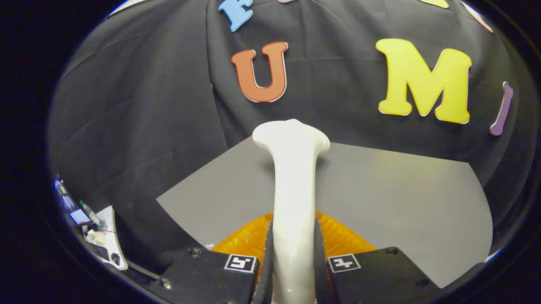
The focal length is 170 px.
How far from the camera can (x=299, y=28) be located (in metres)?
0.43

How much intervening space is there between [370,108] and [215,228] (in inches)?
22.50

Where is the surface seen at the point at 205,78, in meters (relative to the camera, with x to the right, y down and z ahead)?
(-0.341, -0.412, 0.712)

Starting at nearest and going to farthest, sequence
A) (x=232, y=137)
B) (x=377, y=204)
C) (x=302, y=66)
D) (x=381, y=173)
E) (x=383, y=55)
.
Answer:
(x=377, y=204) → (x=381, y=173) → (x=383, y=55) → (x=302, y=66) → (x=232, y=137)

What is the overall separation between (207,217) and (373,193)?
0.754ft

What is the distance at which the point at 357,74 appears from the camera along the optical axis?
43.4cm

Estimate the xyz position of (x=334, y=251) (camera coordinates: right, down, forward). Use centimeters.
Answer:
(3.4, 6.8, 7.6)

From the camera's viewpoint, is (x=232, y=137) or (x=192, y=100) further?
(x=232, y=137)

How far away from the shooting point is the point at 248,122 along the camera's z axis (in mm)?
758

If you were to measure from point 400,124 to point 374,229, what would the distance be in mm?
483

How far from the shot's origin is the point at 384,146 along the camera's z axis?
0.51 m

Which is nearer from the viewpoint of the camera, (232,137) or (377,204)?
(377,204)

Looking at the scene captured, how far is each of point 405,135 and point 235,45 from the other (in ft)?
2.67

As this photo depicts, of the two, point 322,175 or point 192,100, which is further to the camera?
point 192,100

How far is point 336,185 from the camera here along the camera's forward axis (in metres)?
0.23

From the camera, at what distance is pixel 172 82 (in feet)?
1.96

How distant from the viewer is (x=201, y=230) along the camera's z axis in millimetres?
179

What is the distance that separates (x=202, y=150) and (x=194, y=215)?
66.6 cm

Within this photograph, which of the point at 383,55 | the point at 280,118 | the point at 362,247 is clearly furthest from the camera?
the point at 280,118

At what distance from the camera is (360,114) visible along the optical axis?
50.6cm

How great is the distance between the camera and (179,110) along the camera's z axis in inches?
26.43

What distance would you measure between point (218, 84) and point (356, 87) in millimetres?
607

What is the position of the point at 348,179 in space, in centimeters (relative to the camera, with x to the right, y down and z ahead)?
(11.7, 4.9, 23.3)
